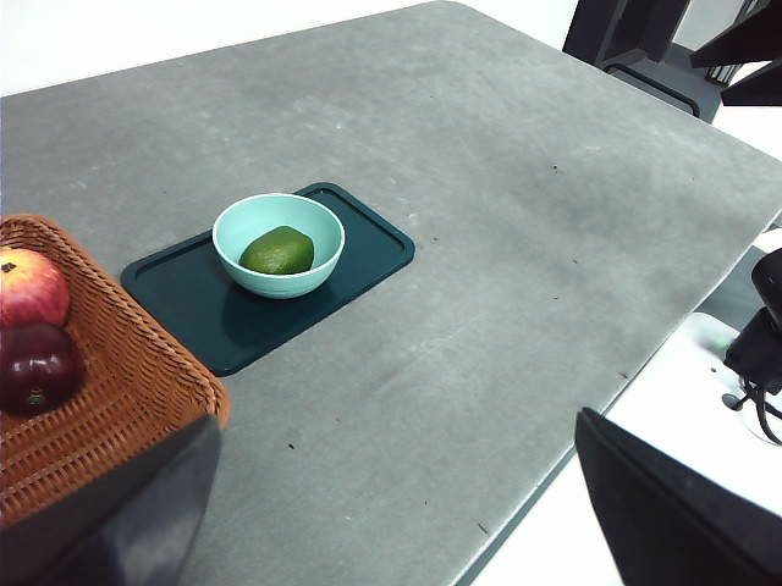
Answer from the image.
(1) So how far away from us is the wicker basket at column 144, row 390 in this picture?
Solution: 42.6 cm, roughly.
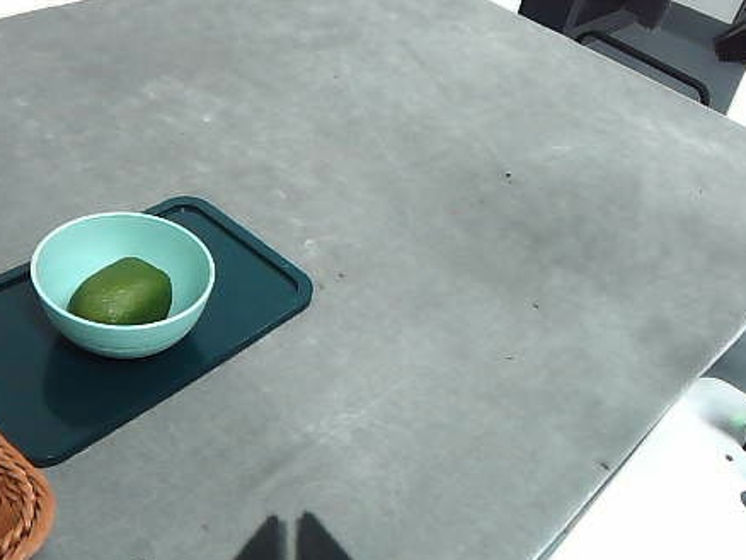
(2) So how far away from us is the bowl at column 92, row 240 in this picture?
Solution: 55.1 cm, roughly.
